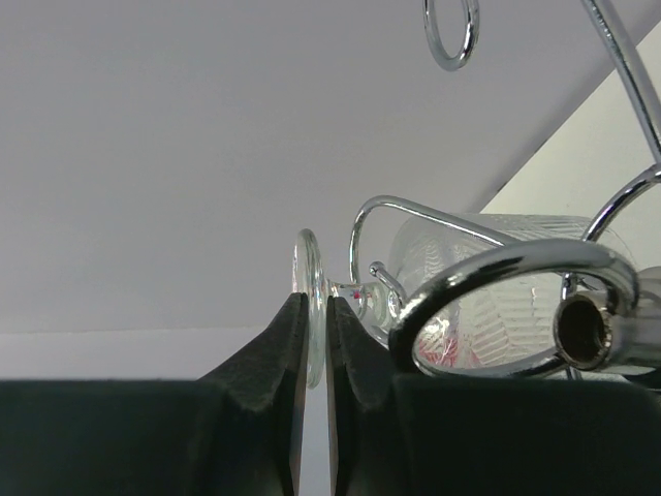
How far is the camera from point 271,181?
1.955ft

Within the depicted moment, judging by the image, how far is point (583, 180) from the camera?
501mm

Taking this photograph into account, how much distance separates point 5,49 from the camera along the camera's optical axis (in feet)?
1.340

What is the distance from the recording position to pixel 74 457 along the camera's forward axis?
2.9cm

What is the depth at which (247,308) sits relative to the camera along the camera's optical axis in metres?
0.951

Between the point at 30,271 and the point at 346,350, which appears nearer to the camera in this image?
the point at 346,350

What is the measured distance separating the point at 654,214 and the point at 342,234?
0.422 m

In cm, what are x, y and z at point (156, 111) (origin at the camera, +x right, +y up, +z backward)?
(-18.9, 14.8, -48.1)

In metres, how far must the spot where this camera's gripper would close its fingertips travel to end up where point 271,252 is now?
0.618

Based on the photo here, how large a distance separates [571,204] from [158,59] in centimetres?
47.2

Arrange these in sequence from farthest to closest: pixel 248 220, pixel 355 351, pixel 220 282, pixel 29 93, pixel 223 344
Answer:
1. pixel 223 344
2. pixel 220 282
3. pixel 248 220
4. pixel 29 93
5. pixel 355 351

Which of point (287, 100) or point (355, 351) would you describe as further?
point (287, 100)

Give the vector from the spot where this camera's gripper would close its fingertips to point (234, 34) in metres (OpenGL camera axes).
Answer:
(-0.083, 0.214, -0.260)

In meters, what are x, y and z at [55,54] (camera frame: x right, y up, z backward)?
(-0.261, 0.183, -0.416)

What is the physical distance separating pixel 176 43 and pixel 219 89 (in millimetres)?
61

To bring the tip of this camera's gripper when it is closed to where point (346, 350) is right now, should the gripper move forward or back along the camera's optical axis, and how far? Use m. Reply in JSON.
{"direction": "back", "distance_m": 0.055}

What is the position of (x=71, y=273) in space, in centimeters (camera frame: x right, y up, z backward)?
(-43.4, -4.2, -74.1)

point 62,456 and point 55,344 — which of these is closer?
point 62,456

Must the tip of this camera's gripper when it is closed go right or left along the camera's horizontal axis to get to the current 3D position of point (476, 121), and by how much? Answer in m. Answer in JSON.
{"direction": "right", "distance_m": 0.180}

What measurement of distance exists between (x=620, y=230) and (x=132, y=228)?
620 millimetres

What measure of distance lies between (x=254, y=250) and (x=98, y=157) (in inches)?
11.34

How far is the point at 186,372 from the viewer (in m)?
0.964

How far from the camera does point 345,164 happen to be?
0.583 meters

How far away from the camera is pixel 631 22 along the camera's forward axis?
434 mm

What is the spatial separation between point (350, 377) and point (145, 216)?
620 mm

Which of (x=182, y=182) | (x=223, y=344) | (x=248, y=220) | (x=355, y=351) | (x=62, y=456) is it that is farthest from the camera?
(x=223, y=344)

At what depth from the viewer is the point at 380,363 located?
0.088 m
